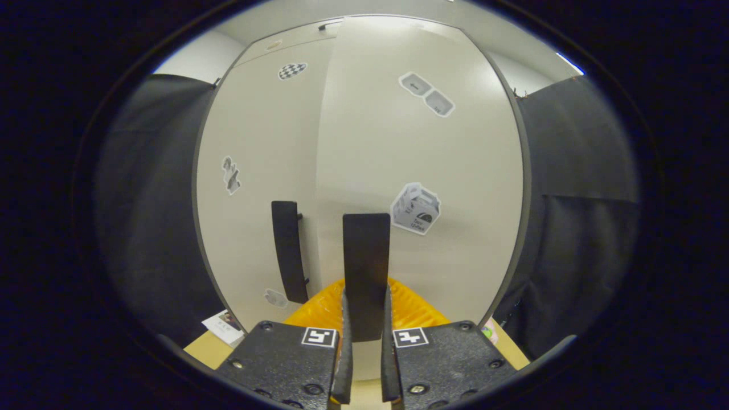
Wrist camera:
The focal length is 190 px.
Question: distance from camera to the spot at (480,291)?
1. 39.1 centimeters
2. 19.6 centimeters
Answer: 2

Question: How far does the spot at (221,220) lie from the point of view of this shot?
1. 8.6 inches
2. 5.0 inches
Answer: 1

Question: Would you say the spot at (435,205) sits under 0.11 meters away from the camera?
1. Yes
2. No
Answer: 2

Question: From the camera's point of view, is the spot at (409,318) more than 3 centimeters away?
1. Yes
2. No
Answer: 1

